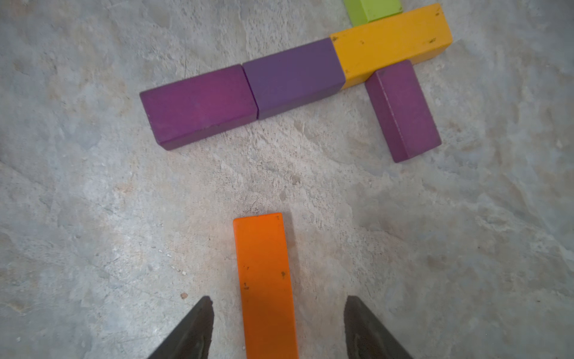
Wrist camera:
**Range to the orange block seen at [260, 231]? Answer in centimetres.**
11.8cm or so.

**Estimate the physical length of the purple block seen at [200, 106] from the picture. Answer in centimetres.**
My estimate is 6.0cm.

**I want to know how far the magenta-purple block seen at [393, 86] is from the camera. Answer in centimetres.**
14.2cm.

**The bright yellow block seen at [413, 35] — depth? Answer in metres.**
Its depth is about 0.149m.

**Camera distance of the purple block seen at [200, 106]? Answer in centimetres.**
It's roughly 11.8cm from the lens.

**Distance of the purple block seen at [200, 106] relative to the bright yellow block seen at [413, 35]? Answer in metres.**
About 0.161m.

